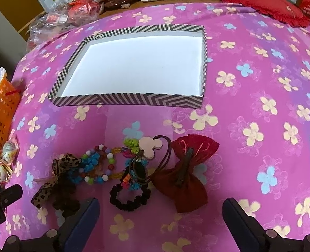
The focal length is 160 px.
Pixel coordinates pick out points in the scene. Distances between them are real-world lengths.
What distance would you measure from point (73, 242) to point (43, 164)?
295 millimetres

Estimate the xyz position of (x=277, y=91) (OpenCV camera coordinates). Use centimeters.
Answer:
(24.2, -8.3, 25.2)

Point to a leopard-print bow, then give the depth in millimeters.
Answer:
[62, 168], 217 millimeters

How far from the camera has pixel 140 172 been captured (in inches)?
8.38

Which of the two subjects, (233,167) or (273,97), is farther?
(273,97)

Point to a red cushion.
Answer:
(261, 4)

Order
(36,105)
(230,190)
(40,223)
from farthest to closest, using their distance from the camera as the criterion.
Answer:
(36,105) → (40,223) → (230,190)

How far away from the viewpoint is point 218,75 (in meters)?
0.289

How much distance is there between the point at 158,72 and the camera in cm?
31.3

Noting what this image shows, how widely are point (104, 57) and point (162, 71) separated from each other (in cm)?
17.1

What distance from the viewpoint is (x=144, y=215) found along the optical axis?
20.2 centimetres

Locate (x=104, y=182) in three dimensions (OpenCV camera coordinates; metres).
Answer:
(-0.080, 0.087, 0.235)

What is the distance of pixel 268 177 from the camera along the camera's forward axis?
0.620 feet

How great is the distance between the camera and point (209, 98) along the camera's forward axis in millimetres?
268

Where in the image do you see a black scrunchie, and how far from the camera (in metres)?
[130, 203], 0.202 metres

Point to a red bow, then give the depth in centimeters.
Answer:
[184, 175], 20.1 centimeters

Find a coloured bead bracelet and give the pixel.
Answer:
(99, 164)

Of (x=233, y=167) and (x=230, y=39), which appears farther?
(x=230, y=39)

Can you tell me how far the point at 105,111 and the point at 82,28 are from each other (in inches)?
20.51

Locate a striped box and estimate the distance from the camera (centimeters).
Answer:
(128,100), 27.3 centimeters

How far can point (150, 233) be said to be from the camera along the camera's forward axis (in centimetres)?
18.8

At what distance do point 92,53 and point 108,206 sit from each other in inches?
15.45

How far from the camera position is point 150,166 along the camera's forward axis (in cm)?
23.3
